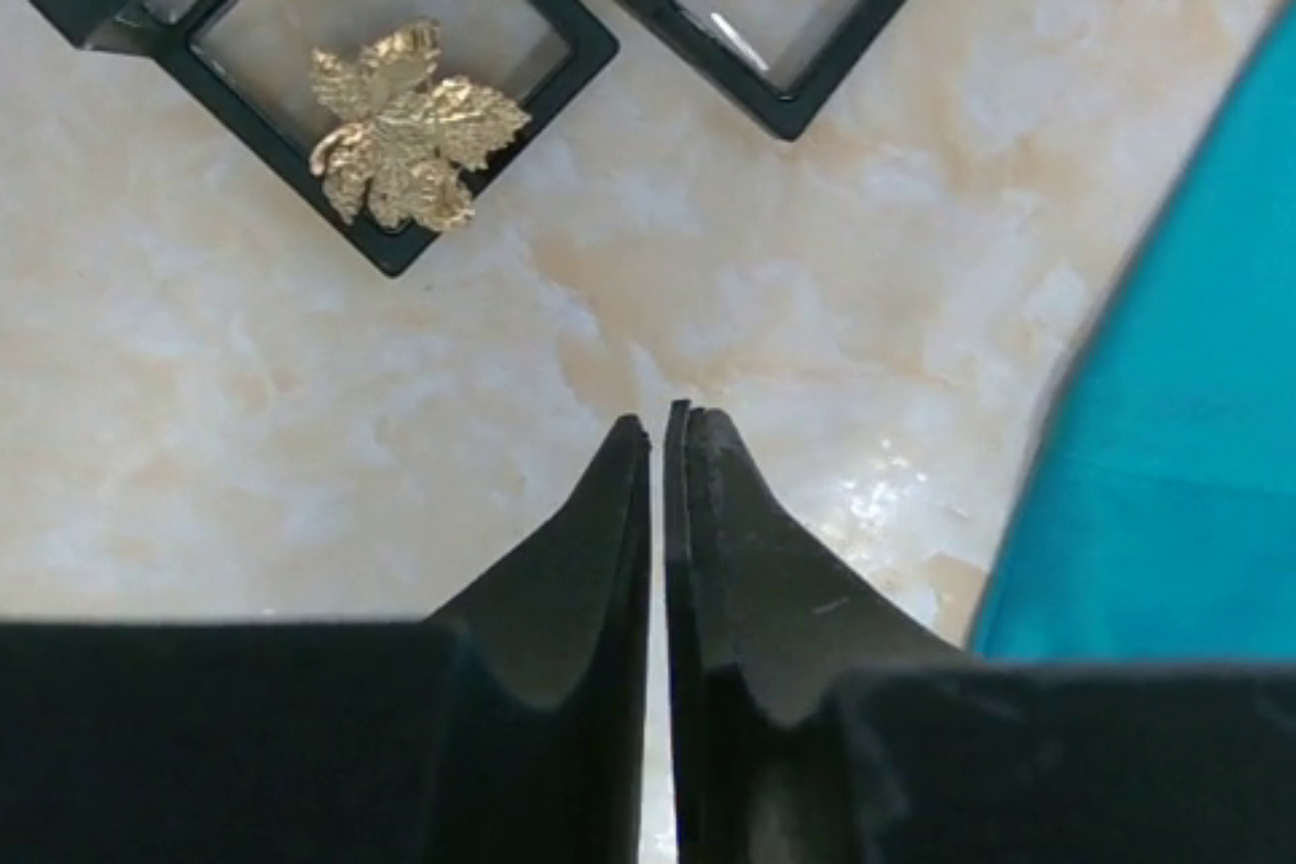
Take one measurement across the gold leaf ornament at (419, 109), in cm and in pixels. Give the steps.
True span ~ 4.2 cm
Edges: (419, 20), (419, 226)
Span in pixels = 226 - 20 = 206 px
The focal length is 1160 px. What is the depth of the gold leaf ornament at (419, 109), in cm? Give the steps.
Distance = focal length * true span / span in pixels = 1160 * 4.2 / 206 = 23.7 cm
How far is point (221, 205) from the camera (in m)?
0.243
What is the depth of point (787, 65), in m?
0.264
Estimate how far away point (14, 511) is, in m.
0.241
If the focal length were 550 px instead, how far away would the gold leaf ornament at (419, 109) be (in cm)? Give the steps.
Distance = focal length * true span / span in pixels = 550 * 4.2 / 206 = 11.2 cm
